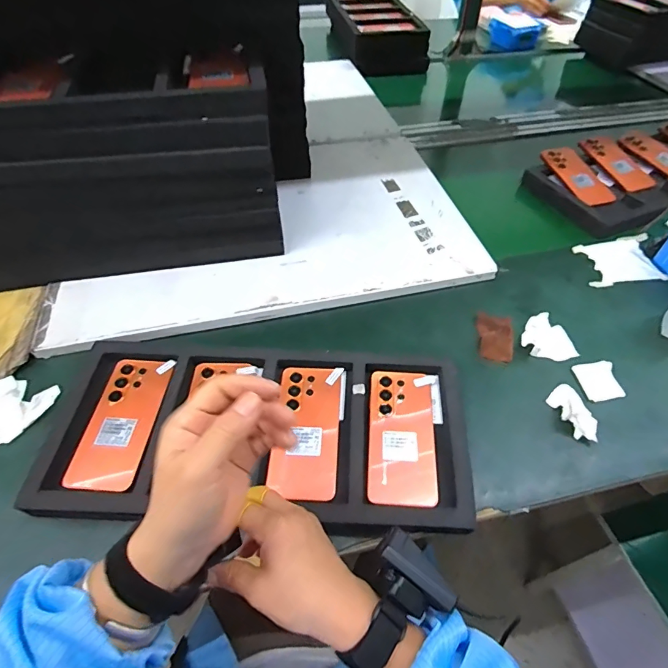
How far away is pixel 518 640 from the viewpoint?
1035 millimetres

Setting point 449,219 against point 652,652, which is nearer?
point 449,219

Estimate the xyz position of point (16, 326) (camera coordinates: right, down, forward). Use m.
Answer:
(-0.454, -0.011, 0.624)

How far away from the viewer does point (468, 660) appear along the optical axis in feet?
0.98

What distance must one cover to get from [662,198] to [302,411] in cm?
83.0

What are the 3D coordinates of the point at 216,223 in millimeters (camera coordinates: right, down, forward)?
(-182, -171, 668)

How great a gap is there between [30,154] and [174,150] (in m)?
0.17

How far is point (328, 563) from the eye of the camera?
1.108 ft

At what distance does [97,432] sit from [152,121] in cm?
38.3

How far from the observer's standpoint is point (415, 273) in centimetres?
67.4

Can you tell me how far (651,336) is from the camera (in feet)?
2.06

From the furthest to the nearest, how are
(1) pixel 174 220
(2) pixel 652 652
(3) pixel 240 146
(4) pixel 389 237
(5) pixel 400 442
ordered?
(2) pixel 652 652, (4) pixel 389 237, (1) pixel 174 220, (3) pixel 240 146, (5) pixel 400 442

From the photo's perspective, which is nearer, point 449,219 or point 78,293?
point 78,293

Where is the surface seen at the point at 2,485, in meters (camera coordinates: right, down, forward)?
(-0.384, 0.176, 0.503)

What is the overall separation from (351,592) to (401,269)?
1.559ft

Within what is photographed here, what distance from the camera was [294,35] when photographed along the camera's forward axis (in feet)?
2.23

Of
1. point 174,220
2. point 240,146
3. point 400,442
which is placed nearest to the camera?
point 400,442

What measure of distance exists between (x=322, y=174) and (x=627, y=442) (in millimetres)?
681

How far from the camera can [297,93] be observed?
0.75 metres

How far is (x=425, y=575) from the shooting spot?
0.34 m

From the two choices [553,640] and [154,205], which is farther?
[553,640]

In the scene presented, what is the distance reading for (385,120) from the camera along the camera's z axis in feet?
3.30

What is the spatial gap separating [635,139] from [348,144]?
0.64 m
